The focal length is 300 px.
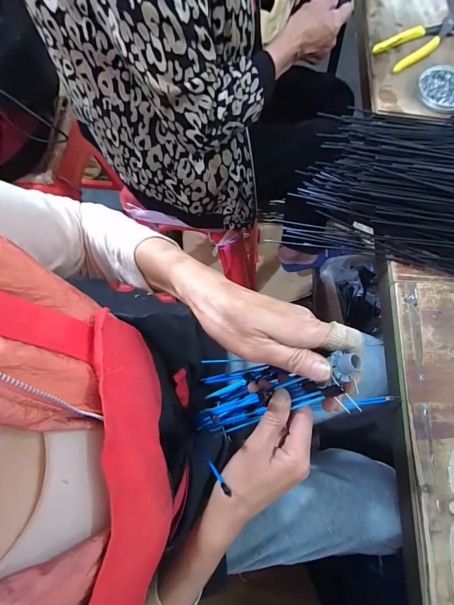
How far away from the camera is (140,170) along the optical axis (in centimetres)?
70.1

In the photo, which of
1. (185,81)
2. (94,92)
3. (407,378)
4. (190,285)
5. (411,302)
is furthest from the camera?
(94,92)

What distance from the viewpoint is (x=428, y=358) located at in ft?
1.101

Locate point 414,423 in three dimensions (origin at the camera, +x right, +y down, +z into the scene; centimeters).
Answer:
(22.5, 14.8, 30.4)

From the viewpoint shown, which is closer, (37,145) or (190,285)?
(190,285)

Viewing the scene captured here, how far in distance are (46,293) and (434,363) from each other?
0.404 meters

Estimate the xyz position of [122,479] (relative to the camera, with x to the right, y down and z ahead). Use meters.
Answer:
(-0.073, 0.133, 0.204)

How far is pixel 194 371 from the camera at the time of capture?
0.454 meters

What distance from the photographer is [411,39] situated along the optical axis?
0.577m

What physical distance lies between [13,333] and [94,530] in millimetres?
137

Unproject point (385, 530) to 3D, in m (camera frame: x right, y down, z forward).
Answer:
(0.202, 0.290, 0.302)

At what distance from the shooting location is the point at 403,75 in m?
0.551

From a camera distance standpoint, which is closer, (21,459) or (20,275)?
(21,459)

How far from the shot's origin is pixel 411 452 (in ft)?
0.960

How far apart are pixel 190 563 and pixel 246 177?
0.680 m

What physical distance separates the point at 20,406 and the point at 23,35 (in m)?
0.863

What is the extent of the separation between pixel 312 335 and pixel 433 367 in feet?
0.783

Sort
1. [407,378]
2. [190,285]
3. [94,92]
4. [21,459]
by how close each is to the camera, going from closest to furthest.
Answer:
[21,459]
[190,285]
[407,378]
[94,92]

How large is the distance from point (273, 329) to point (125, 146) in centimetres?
59.0

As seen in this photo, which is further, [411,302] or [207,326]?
[411,302]

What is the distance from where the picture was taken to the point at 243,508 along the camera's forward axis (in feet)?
0.718

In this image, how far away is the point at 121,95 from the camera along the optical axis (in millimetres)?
600

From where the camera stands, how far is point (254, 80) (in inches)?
22.22
